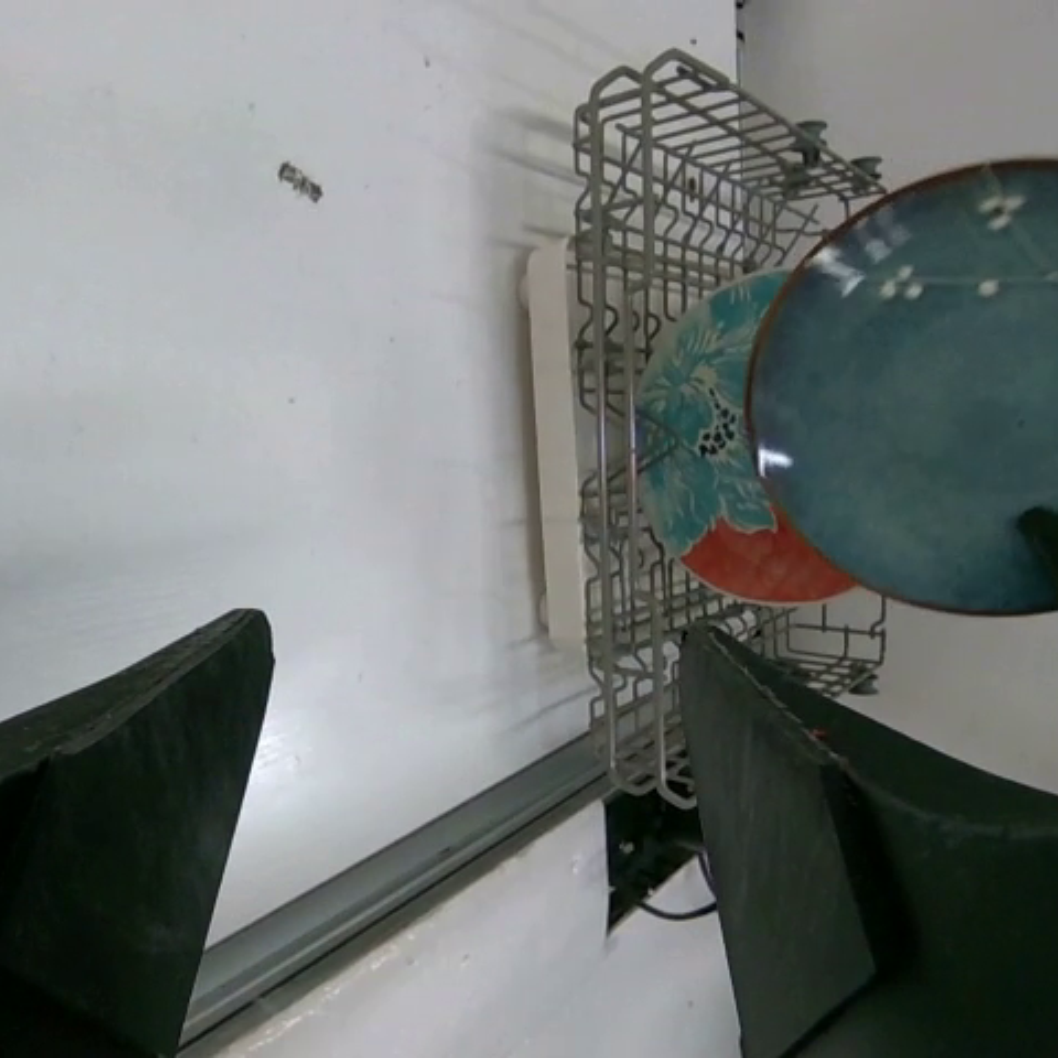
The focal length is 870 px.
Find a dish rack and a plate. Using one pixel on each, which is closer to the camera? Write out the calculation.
Dish rack: pixel (708, 188), depth ~ 71.8 cm
Plate: pixel (986, 353), depth ~ 38.3 cm
Compare the depths: 38.3 < 71.8
Closer: plate
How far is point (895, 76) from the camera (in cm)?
84.7
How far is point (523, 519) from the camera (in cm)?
61.8
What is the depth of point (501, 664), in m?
0.605
